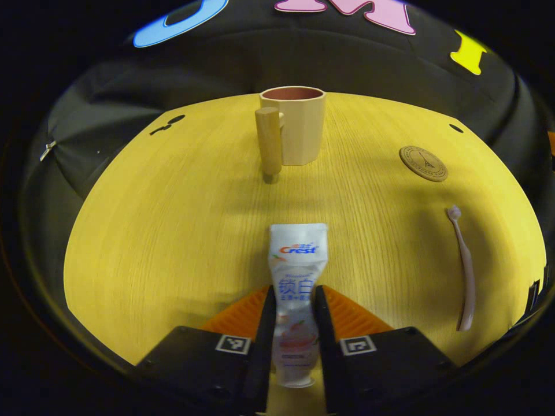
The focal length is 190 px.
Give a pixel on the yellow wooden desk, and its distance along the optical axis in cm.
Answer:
(171, 219), 19.6 cm

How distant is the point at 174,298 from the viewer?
140 mm

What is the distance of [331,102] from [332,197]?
0.327 metres

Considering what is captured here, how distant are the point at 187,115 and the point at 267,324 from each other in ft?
1.732

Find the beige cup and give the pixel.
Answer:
[294, 130]

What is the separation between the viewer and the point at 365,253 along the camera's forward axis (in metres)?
0.151

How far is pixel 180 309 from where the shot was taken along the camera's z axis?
0.435 ft

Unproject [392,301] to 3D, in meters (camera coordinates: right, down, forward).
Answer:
(0.098, 0.093, 0.119)

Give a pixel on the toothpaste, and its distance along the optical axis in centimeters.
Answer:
(297, 277), 12.6 centimeters

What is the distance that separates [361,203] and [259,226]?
111mm

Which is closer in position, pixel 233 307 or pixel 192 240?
pixel 233 307

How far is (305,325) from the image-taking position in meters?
0.103

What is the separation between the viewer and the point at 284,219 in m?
0.182

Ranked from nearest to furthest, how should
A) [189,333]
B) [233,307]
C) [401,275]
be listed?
[189,333]
[233,307]
[401,275]

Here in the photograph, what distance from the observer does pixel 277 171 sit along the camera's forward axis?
0.197 meters

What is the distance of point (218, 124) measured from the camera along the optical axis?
32.7cm

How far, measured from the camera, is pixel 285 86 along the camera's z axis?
0.183 m

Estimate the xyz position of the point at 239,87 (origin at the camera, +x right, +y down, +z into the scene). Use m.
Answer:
(-0.122, -0.391, 0.419)

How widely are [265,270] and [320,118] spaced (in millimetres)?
185

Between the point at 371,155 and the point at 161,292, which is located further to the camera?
the point at 371,155
